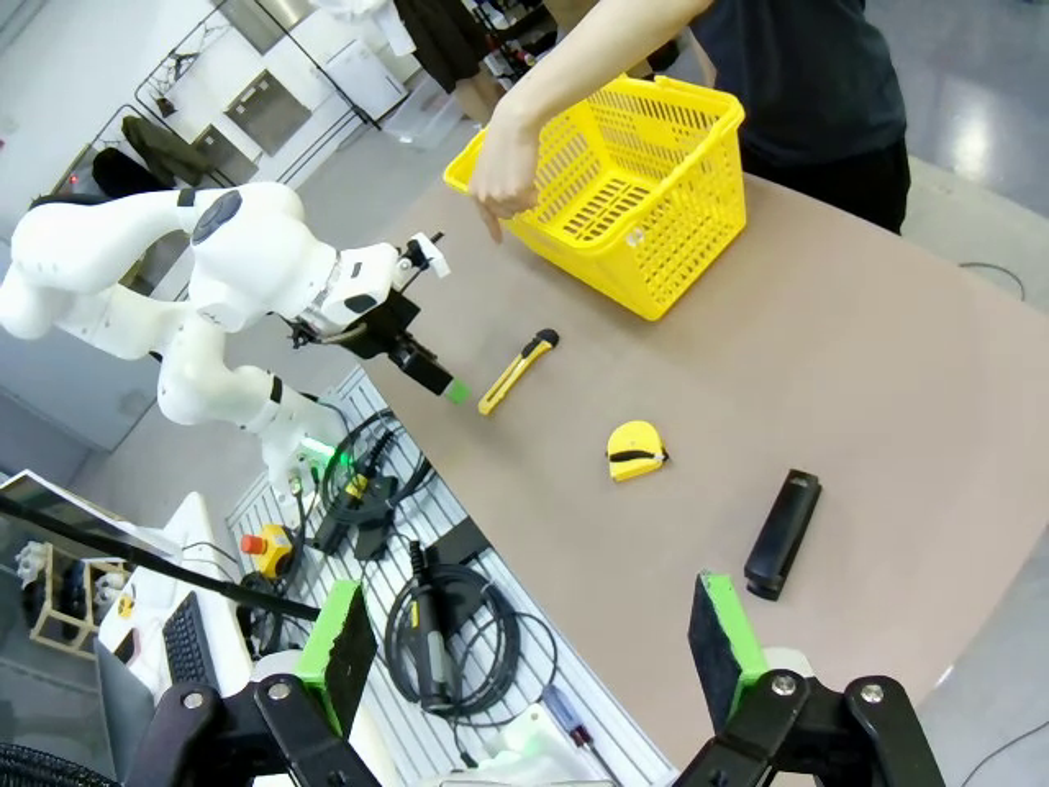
In this image, is the round yellow tape measure narrower than 10 cm?
(a) No (b) Yes
b
Any idea how far the round yellow tape measure near (635, 451) is from the bright yellow lattice-sided plastic basket near (689, 197)?
(a) 9 cm (b) 50 cm (c) 16 cm (d) 28 cm
d
